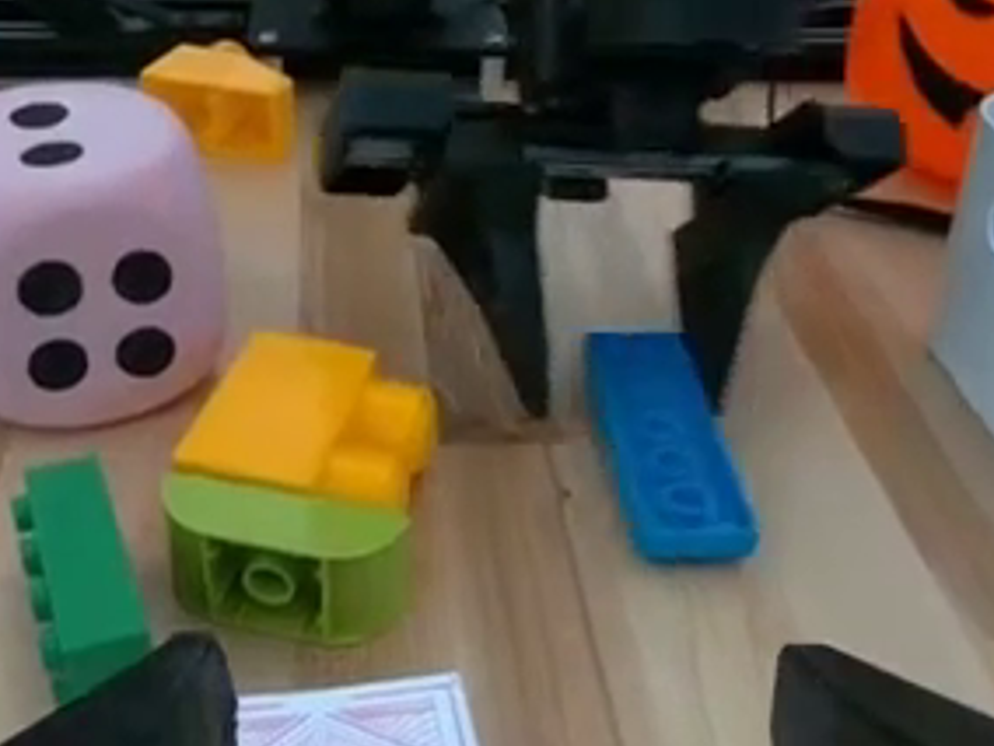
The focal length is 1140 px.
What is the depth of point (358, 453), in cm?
30.0
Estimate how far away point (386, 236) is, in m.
0.446
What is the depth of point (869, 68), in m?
0.489
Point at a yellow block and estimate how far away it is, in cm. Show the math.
Position in the image: (306, 429)
Edge pixels: (212, 397), (432, 438)
Size in pixels = √((432 − 212)² + (438 − 397)²) = 224 px
Physical size ≈ 6.1 cm
Distance = focal length × physical size ÷ size in pixels = 1140 × 6.1 ÷ 224 = 31.0 cm
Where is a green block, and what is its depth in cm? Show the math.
Position in the image: (292, 562)
Edge pixels: (168, 542), (409, 587)
Size in pixels = √((409 − 168)² + (587 − 542)²) = 245 px
Physical size ≈ 6.0 cm
Distance = focal length × physical size ÷ size in pixels = 1140 × 6.0 ÷ 245 = 27.9 cm
